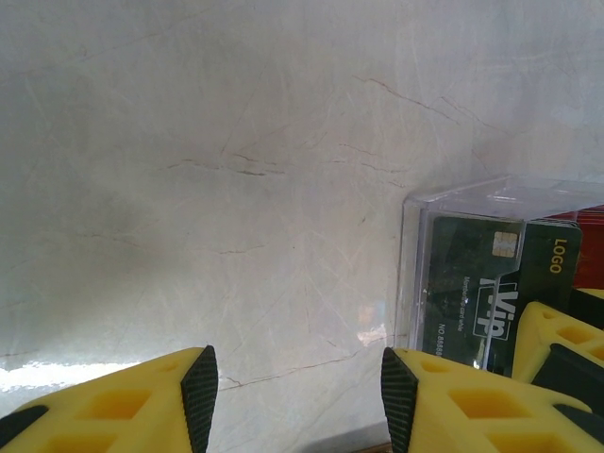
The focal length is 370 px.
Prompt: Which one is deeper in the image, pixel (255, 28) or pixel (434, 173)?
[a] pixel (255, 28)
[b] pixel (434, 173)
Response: b

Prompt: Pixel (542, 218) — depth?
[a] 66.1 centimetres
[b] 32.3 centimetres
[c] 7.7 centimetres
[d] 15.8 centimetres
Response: d

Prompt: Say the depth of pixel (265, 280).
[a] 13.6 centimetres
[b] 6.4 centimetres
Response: a

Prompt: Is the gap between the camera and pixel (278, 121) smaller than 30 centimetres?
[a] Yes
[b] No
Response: a

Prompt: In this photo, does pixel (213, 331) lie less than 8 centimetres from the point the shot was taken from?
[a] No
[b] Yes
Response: a

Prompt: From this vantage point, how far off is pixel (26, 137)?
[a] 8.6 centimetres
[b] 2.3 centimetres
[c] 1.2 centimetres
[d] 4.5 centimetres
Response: a

